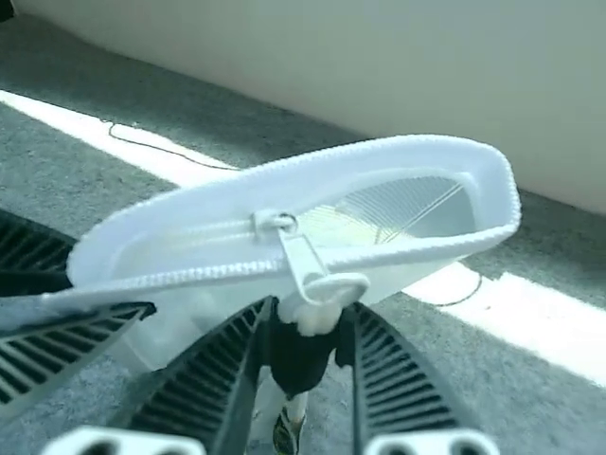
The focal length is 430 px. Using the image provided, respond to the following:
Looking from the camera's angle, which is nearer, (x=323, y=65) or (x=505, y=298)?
(x=505, y=298)

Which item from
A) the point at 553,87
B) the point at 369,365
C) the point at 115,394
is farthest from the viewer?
the point at 553,87

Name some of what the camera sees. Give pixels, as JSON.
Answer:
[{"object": "slider", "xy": [275, 224]}]

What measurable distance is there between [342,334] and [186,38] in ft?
1.73

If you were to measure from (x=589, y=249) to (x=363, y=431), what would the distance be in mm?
407

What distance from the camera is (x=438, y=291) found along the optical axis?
346mm

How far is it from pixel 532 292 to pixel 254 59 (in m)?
0.39

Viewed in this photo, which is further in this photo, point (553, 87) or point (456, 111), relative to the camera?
point (456, 111)

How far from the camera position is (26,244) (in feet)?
0.37

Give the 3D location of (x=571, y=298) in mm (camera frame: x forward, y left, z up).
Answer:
(356, -214, -58)

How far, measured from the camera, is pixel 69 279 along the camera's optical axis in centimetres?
11.4

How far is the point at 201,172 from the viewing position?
0.42 metres

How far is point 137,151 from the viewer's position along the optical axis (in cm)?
43.4

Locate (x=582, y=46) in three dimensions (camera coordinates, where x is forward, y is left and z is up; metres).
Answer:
(0.358, -0.226, 0.152)

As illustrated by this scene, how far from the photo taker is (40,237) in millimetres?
114

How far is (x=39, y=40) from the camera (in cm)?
58.6

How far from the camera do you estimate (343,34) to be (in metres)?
0.45

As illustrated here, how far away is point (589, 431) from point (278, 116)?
1.363 ft
